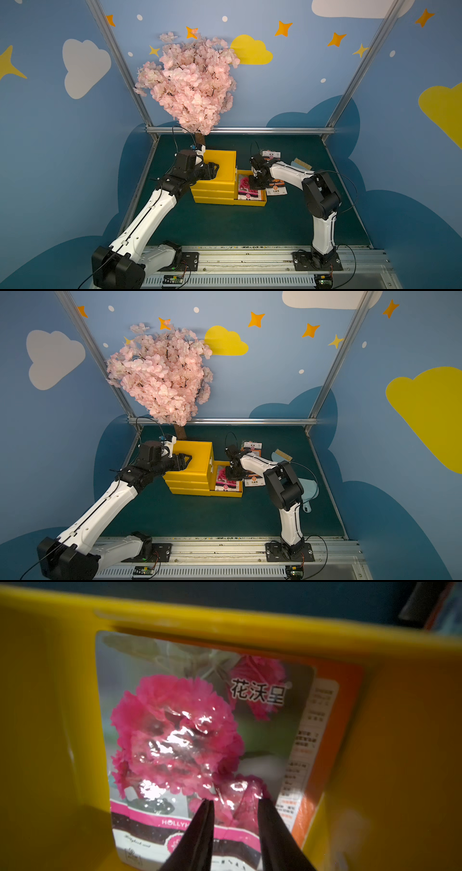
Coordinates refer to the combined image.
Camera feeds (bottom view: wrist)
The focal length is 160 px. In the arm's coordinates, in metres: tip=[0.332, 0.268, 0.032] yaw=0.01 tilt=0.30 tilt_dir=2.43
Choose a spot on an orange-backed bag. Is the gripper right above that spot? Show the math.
Orange-backed bag: at (325, 731)
Going straight down, the gripper lands at: (240, 806)
Error right in the image ≈ 0.044 m
Error up in the image ≈ 0.046 m
Image right, in the arm's axes = (cos(yaw), sin(yaw)) = (cos(0.01), sin(0.01)) = (1.000, 0.010)
Image up, in the arm's axes = (-sin(yaw), cos(yaw)) = (-0.010, 1.000)
Move = error right · image right + error up · image up = 0.044 · (1.000, 0.010) + 0.046 · (-0.010, 1.000) = (0.044, 0.046) m
Target = tip + move = (0.332, 0.268) + (0.044, 0.046) = (0.376, 0.314) m
Length of the move = √(0.044² + 0.046²) = 0.064 m
Lined up (within 0.02 m)? 0.064 ≥ 0.02, so no
